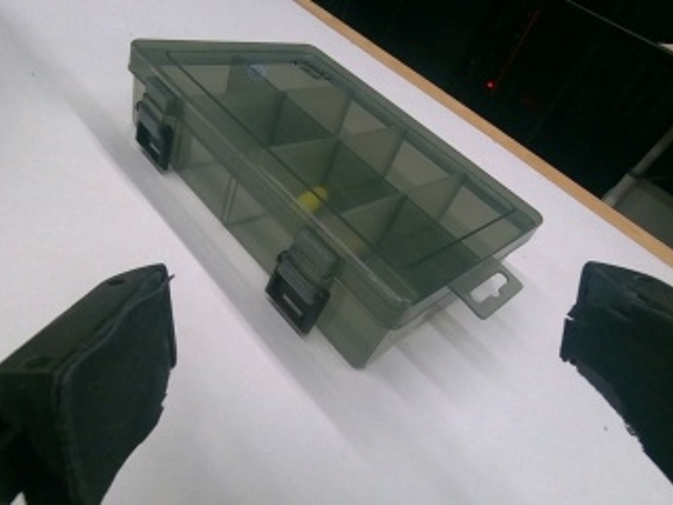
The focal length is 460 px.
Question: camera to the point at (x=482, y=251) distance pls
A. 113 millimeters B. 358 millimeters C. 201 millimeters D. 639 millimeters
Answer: C

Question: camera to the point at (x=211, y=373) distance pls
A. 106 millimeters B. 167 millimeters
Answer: B

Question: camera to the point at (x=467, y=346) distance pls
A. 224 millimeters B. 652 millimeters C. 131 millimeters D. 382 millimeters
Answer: A

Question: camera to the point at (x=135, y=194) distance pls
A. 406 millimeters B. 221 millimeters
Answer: B

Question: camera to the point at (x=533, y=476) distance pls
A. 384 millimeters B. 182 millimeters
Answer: B

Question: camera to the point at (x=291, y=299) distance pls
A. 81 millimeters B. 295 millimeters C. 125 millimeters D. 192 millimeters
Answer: D

